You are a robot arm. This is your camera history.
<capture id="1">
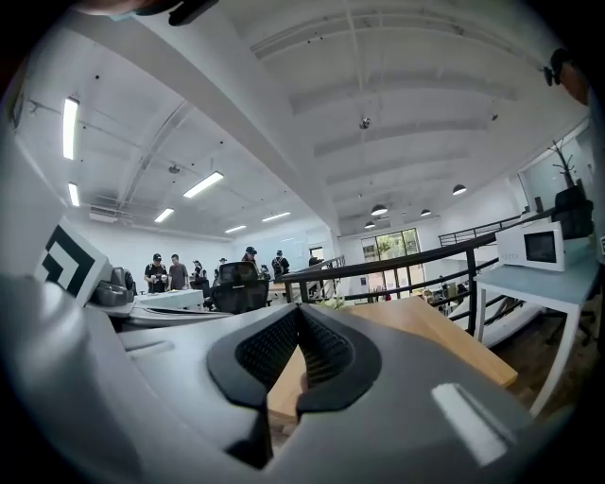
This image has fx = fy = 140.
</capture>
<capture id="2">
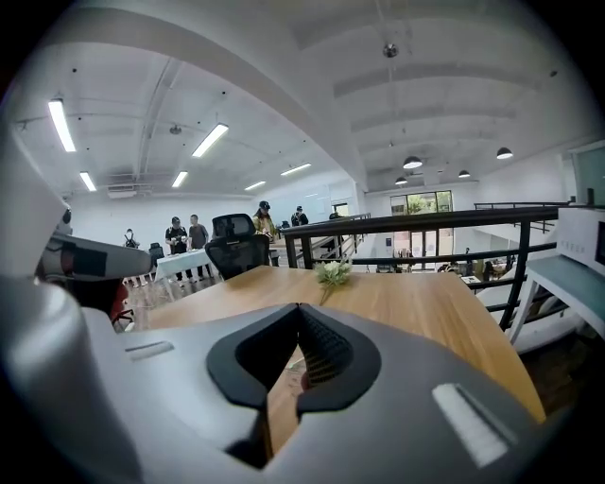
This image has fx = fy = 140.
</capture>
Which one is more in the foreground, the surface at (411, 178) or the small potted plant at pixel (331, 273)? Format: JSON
{"answer": "small potted plant at pixel (331, 273)"}
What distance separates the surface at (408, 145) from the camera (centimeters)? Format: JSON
{"answer_cm": 403}
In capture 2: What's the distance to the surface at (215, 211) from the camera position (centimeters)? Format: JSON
{"answer_cm": 586}
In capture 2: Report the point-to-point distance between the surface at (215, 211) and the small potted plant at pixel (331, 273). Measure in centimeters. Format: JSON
{"answer_cm": 677}
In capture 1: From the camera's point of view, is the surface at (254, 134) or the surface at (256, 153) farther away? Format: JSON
{"answer": "surface at (256, 153)"}
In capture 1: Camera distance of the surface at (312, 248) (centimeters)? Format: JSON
{"answer_cm": 604}
